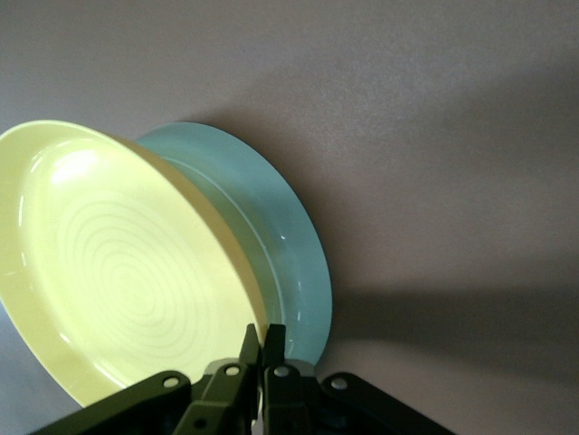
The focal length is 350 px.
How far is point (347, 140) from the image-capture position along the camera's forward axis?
15.4 centimetres

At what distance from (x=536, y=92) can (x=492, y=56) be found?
0.063 feet

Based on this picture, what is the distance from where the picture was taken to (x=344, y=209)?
164 millimetres

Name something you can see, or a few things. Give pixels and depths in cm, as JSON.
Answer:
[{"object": "green plate", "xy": [289, 245], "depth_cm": 17.3}, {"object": "yellow plate", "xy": [117, 271], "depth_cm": 19.8}]

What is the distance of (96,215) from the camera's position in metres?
0.19

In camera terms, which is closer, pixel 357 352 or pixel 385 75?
pixel 385 75

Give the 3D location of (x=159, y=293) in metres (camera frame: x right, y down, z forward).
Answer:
(-0.071, 0.040, 0.187)

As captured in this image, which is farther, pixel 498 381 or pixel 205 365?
pixel 205 365

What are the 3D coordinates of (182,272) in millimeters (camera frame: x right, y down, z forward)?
(-54, 26, 173)

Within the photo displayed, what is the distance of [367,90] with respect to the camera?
0.474 feet

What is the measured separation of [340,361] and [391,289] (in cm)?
5.5

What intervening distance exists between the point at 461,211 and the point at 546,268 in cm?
3.6

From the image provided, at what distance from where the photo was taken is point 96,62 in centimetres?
22.5

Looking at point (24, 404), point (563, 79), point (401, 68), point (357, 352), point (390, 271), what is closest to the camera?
point (563, 79)

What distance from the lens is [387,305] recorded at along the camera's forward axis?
0.544ft

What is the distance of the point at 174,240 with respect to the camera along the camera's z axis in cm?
16.7

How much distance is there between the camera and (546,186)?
12.2 centimetres
